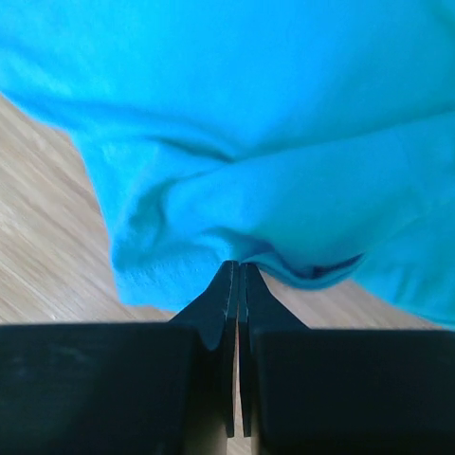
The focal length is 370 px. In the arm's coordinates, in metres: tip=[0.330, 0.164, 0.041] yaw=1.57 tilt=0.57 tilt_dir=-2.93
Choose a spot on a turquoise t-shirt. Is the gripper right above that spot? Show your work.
Turquoise t-shirt: pixel (320, 123)
Going straight down, the gripper lands at: (243, 258)
Gap right in the picture ≈ 0.029 m
Gap up in the picture ≈ 0.057 m
Picture right, in the arm's axes = (cos(yaw), sin(yaw)) = (cos(1.57), sin(1.57)) = (0.001, 1.000)
Picture up, in the arm's axes = (-sin(yaw), cos(yaw)) = (-1.000, 0.001)
Move = gap right × picture right + gap up × picture up = 0.029 × (0.001, 1.000) + 0.057 × (-1.000, 0.001) = (-0.057, 0.029) m
New position = tip + move = (0.330, 0.164) + (-0.057, 0.029) = (0.273, 0.193) m
Length of the move = √((-0.057)² + 0.029²) = 0.064 m
Lined up (within 0.02 m)? 0.064 ≥ 0.02, so no
